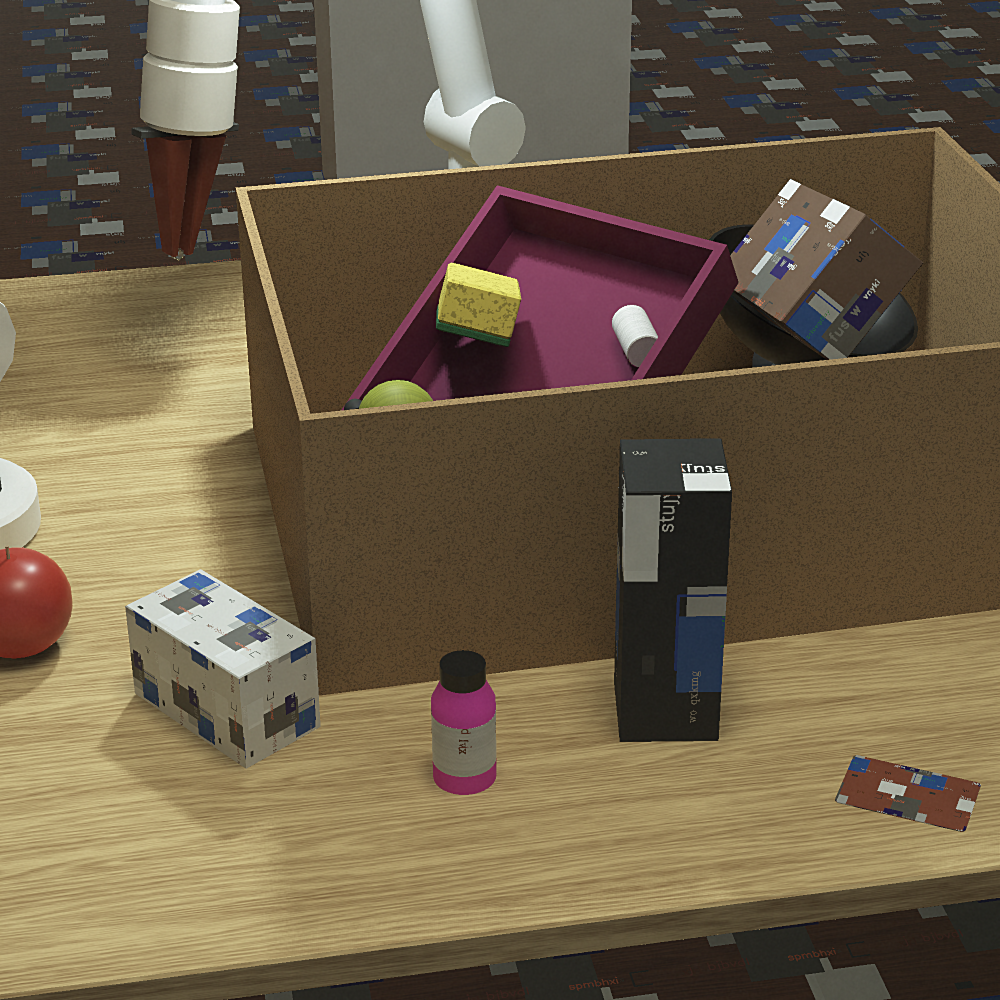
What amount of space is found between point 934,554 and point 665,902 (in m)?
0.382

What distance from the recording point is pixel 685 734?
58.94 inches

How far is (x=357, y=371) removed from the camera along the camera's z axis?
1.871 m

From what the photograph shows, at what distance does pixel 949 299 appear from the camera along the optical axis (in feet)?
6.167

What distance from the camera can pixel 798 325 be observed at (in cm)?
159.2

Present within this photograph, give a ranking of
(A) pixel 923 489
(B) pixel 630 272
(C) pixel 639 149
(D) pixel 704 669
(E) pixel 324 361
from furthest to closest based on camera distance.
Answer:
(C) pixel 639 149, (E) pixel 324 361, (B) pixel 630 272, (A) pixel 923 489, (D) pixel 704 669

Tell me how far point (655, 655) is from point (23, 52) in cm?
395.7

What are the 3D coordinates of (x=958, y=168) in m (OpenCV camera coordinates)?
(0.380, -0.275, 1.829)

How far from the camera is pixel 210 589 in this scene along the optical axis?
153.0 centimetres

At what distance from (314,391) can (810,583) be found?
0.498 meters

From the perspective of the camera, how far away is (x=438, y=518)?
149.6 cm

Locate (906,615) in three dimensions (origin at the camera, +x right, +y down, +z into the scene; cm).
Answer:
(29.9, 8.5, 162.2)

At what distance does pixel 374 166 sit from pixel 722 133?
85.3 cm

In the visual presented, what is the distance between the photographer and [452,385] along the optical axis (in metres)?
1.708

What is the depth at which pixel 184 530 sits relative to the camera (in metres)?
1.742

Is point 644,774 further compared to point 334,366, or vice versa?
point 334,366

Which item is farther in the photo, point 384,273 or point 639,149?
point 639,149

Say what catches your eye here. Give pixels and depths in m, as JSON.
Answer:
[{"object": "card", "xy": [908, 793], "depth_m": 1.449}]
